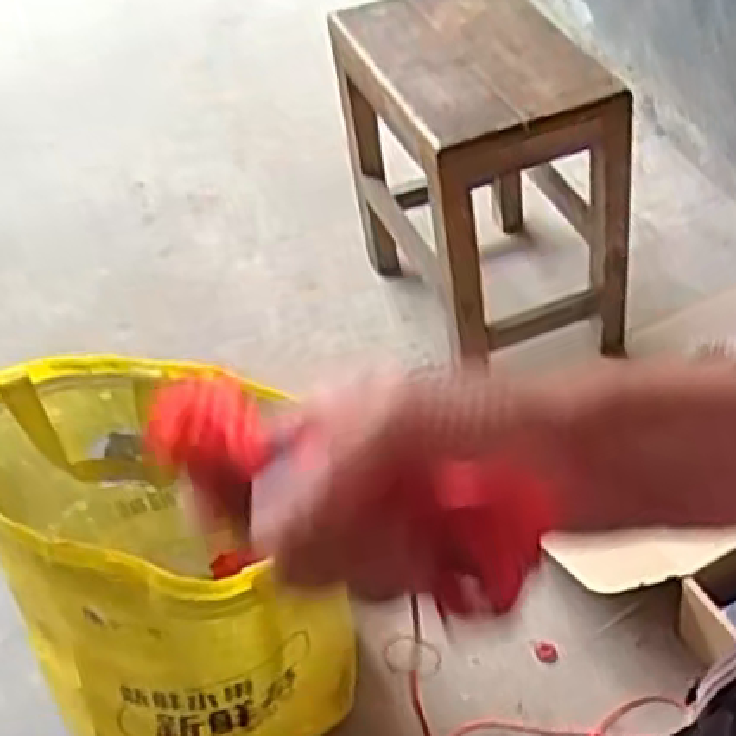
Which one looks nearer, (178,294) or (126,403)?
(126,403)

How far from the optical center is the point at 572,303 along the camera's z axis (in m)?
1.03

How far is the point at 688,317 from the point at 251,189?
56.0 centimetres

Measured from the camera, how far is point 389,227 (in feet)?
3.90

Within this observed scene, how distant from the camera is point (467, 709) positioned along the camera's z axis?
2.718 ft

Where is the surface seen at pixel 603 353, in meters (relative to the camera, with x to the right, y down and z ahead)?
(0.238, -0.015, 1.069)

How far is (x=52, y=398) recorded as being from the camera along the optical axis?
83.6cm

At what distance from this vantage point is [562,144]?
3.011 ft

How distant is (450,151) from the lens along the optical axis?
0.90 m

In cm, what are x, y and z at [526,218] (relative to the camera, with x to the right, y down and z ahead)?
(18.0, -16.6, 122.2)

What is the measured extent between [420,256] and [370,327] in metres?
0.11

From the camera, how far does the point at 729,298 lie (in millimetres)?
1111

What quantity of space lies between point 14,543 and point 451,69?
1.719 feet

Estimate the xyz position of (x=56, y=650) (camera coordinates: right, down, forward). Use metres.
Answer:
(-0.201, 0.187, 0.728)

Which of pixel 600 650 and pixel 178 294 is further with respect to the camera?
pixel 178 294

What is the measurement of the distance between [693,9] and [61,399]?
2.658 ft

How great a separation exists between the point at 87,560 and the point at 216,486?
0.33 metres

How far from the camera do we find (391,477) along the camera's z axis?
0.37m

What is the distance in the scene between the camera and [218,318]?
3.986 feet

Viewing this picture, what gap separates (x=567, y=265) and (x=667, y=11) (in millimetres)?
318
